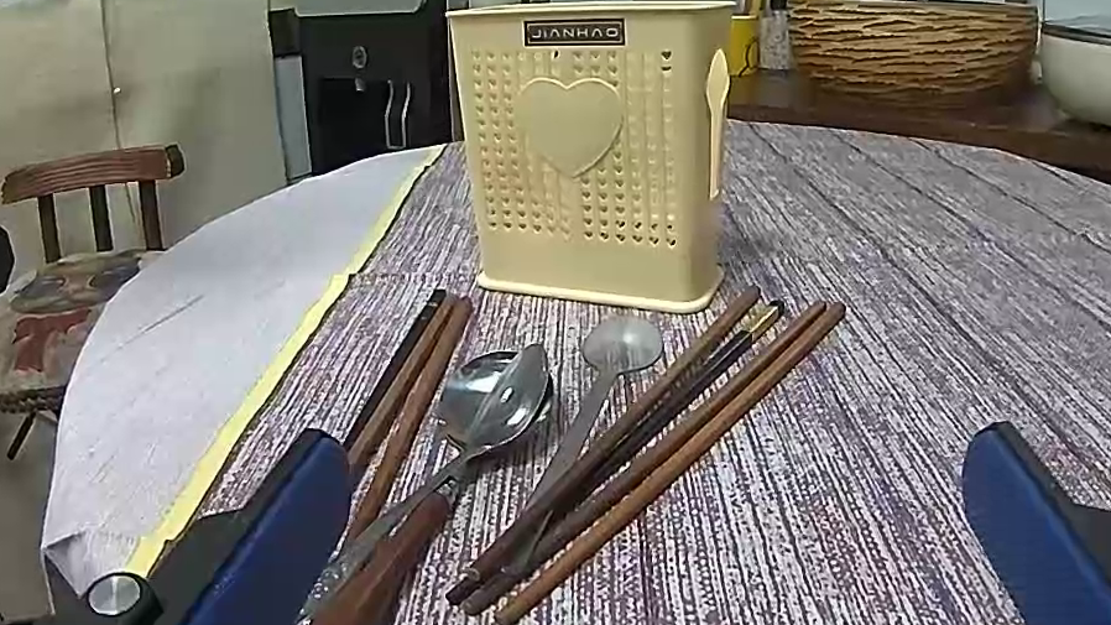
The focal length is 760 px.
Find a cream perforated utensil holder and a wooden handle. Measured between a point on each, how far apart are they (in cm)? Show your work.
Cream perforated utensil holder: at (590, 109), depth ≈ 36.9 cm
Wooden handle: at (350, 624), depth ≈ 17.6 cm
Gap in the image plane ≈ 17.3 cm
Depth gap = 36.9 - 17.6 = 19.3 cm
Straight-line distance = √(gap in the image plane² + depth gap²) = √(17.3² + 19.3²) = 25.9 cm
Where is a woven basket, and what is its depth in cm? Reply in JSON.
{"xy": [851, 42], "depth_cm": 96.8}
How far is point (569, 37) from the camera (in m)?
0.36
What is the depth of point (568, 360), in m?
0.34
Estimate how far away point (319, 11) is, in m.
1.08
